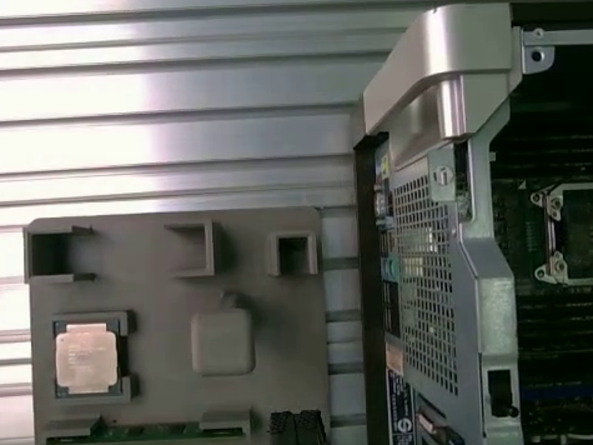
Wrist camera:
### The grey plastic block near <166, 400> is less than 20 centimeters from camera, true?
no

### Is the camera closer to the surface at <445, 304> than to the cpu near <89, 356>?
yes

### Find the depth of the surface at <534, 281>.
about 0.373 meters

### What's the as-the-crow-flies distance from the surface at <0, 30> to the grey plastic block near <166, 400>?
about 0.308 meters

